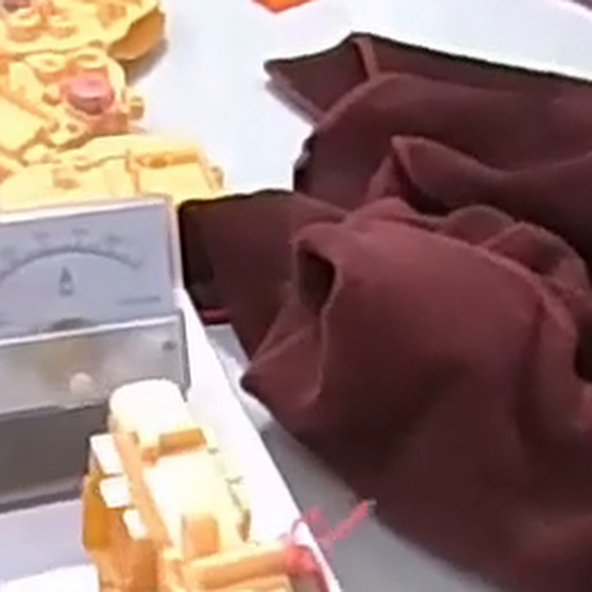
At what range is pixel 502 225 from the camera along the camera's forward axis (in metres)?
0.565

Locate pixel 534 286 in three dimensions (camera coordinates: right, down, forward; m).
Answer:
(0.081, -0.003, 0.504)

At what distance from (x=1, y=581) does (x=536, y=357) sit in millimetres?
202

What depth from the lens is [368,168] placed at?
655 millimetres

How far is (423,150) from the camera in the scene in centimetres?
63.9

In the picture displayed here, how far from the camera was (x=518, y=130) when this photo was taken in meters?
0.661

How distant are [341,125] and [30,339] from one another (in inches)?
12.11

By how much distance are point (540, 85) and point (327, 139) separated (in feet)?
0.369

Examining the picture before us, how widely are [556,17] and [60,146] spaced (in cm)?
32.4

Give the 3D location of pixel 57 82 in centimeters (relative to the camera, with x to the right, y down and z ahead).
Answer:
(-10.8, -9.6, 64.3)

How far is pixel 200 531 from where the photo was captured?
0.995 ft

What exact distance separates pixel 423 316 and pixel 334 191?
8.22 inches

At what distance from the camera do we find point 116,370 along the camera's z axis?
0.400 metres

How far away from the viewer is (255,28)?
2.507 feet

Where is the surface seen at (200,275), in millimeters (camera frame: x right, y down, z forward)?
(-37, -8, 554)

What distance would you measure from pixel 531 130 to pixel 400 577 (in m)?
0.251

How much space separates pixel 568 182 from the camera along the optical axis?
0.589m

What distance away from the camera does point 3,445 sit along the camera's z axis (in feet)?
1.323
